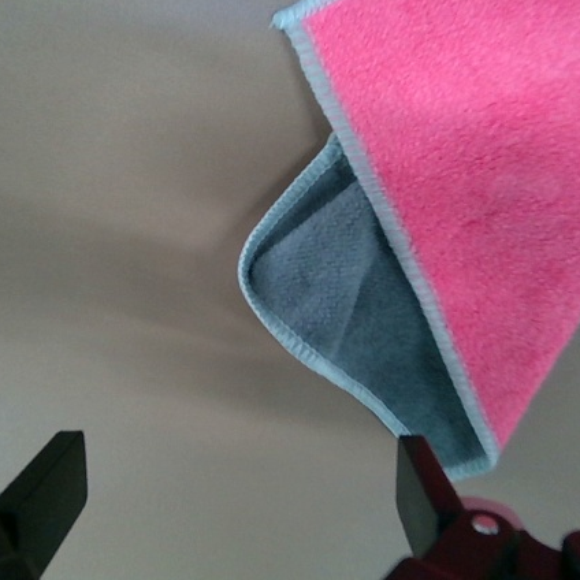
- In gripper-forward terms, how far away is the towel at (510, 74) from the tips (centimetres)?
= 1.9
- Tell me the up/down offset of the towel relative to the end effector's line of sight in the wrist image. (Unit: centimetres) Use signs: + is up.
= 11.6
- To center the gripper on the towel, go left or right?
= right
